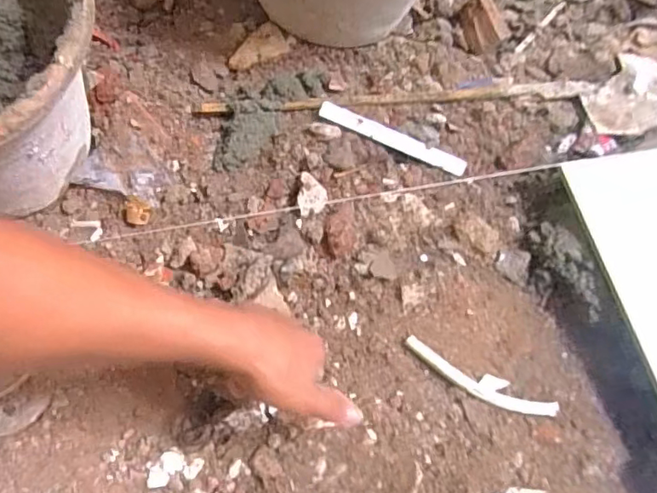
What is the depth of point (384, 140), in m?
0.586
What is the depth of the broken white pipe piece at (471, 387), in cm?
50.6
